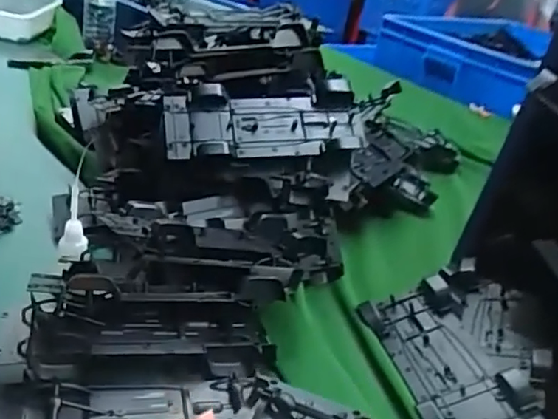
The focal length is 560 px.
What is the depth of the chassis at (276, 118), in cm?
54.6
